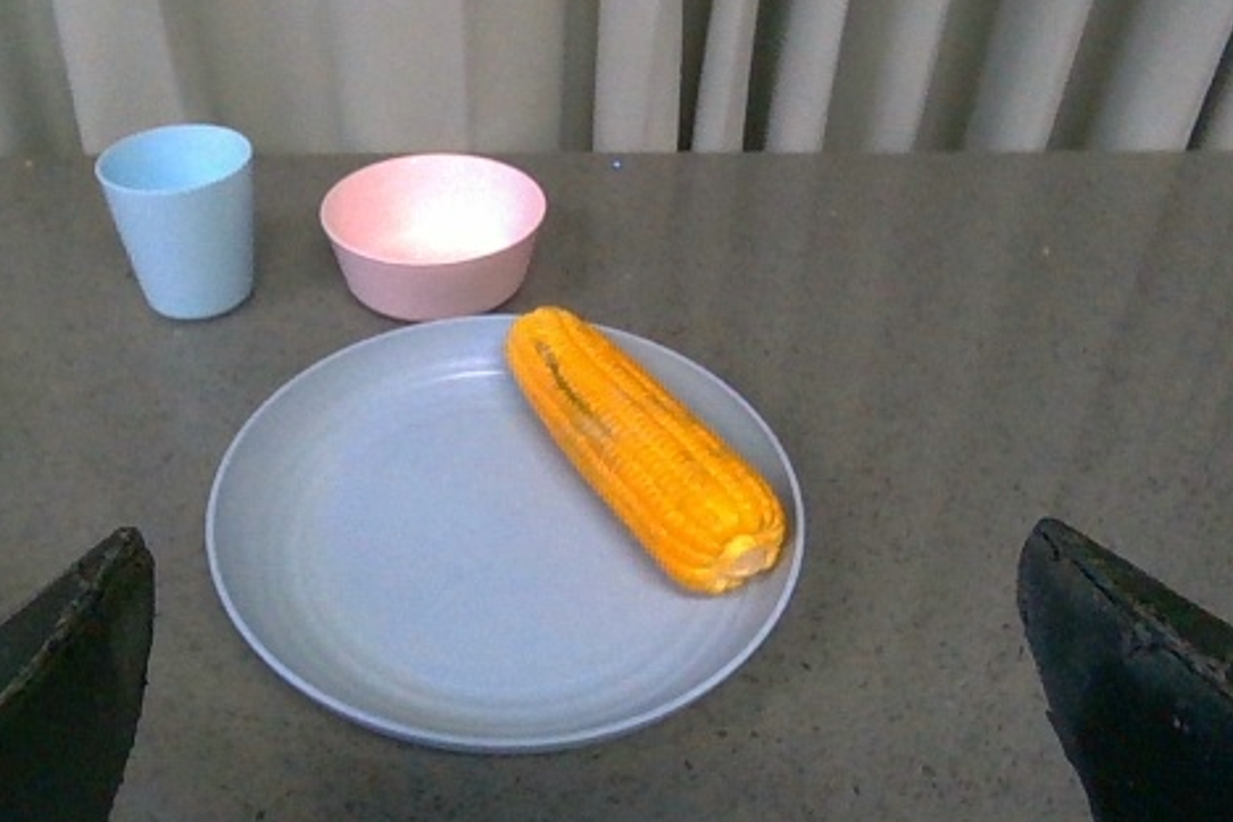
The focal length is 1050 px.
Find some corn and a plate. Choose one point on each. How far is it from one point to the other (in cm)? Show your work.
Corn: at (696, 504), depth ≈ 37.3 cm
Plate: at (417, 557), depth ≈ 40.7 cm
Offset in the image plane ≈ 10.5 cm
Depth offset = 40.7 - 37.3 = 3.4 cm
Straight-line distance = √(offset in the image plane² + depth offset²) = √(10.5² + 3.4²) = 11.0 cm
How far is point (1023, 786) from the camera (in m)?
0.331
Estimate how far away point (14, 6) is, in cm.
70.0
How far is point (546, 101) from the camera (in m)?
0.729
